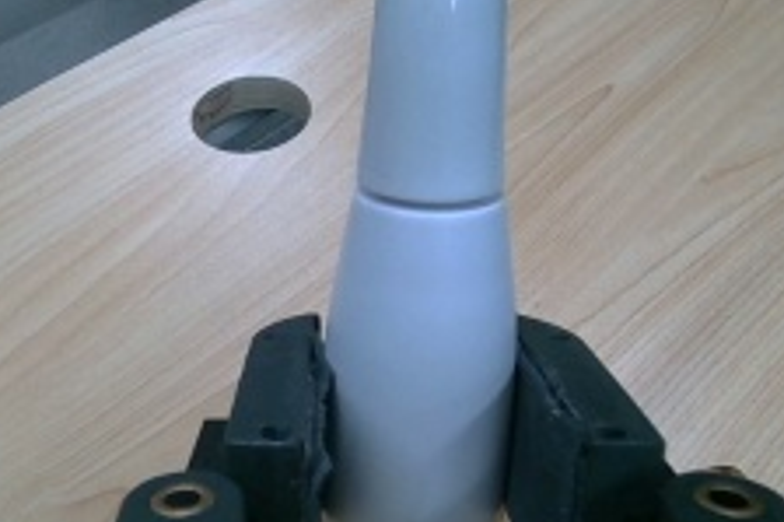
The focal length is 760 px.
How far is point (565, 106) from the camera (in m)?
0.30
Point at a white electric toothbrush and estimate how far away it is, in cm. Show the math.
Location: (421, 317)
Endpoints: (327, 334), (512, 338)
Apparent size = √((512 - 327)² + (338 - 334)²) = 185 px
Actual size ≈ 2.2 cm
Distance from the camera = focal length × actual size / apparent size = 760 × 2.2 / 185 = 9.0 cm
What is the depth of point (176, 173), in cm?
29.4
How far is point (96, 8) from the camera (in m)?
1.43
